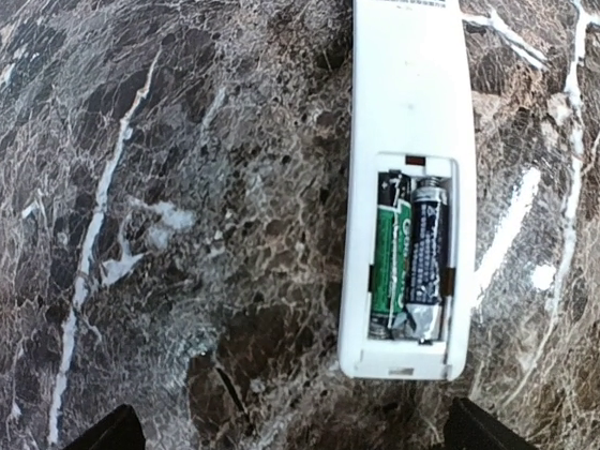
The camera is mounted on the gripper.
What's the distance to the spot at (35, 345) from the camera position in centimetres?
12.2
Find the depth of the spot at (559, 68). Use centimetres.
11.5
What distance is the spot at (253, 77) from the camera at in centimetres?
12.4
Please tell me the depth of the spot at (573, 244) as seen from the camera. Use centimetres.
10.8
